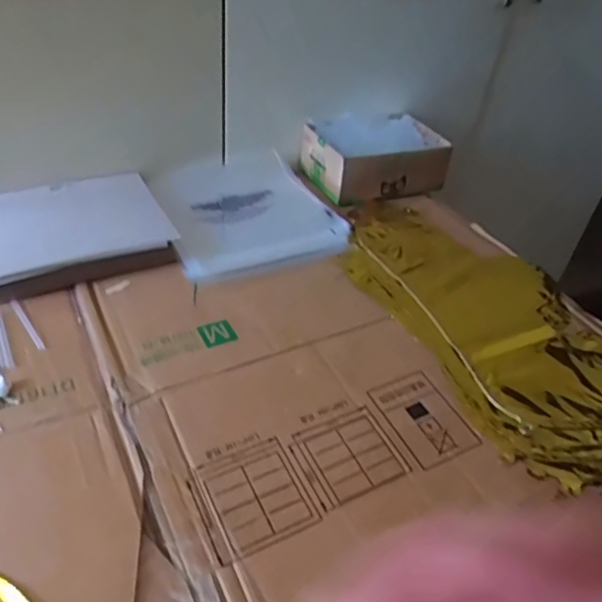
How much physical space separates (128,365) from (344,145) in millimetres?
511

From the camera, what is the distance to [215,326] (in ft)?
1.862

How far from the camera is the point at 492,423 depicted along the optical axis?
1.678ft

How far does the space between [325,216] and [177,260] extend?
211 mm

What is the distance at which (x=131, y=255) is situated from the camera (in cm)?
61.9

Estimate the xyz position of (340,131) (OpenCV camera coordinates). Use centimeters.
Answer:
(6.1, -26.5, 86.1)

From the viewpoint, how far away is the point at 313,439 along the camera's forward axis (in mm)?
476

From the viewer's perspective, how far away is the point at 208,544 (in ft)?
1.312

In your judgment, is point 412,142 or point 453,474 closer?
point 453,474

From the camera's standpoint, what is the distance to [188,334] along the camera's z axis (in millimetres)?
556

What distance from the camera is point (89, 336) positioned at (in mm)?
546

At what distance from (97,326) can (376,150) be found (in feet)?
1.677

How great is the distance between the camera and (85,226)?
2.092 ft

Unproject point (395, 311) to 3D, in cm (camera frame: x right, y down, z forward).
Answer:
(10.6, 1.2, 62.1)

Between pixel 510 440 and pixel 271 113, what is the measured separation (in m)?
0.665

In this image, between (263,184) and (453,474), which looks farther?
(263,184)

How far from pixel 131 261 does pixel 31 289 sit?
0.107 m

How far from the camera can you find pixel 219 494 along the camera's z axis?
429 mm

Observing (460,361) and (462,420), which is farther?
(460,361)

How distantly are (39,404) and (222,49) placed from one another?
0.486 meters

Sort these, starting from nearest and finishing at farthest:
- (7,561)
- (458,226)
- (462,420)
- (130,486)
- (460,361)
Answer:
(7,561) < (130,486) < (462,420) < (460,361) < (458,226)

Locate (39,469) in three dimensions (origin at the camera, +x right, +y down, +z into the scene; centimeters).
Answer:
(-20.3, 13.1, 42.7)

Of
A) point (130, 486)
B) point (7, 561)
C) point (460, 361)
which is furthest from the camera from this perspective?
point (460, 361)
